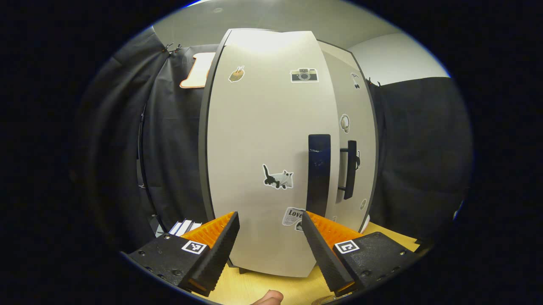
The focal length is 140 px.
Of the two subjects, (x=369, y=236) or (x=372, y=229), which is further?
(x=372, y=229)

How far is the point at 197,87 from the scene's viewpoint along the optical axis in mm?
505

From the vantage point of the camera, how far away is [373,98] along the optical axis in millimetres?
769

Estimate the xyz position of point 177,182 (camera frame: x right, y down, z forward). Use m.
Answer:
(-0.458, 0.152, 0.537)

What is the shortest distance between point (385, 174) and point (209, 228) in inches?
46.89

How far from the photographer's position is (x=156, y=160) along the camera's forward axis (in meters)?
0.469

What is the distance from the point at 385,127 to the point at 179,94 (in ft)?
4.538

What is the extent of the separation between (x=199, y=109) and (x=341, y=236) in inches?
26.68

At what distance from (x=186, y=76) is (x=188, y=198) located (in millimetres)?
700

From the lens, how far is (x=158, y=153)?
47.8 centimetres

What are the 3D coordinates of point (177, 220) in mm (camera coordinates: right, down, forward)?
(-509, 402, 525)

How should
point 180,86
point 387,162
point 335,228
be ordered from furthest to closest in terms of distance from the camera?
point 387,162, point 180,86, point 335,228

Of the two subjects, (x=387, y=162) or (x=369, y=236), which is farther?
(x=387, y=162)

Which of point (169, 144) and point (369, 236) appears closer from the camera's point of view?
point (369, 236)

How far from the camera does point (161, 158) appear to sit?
492mm

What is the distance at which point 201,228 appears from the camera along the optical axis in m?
0.093

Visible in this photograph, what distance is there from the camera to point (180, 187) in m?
0.545

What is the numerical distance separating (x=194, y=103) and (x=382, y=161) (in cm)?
132.3

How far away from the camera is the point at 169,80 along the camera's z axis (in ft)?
1.477

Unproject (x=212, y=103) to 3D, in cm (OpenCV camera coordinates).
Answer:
(-12.2, -12.2, 24.5)

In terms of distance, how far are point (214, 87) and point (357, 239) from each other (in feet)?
1.150

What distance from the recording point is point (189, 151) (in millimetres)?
549

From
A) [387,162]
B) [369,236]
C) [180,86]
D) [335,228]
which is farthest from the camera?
[387,162]
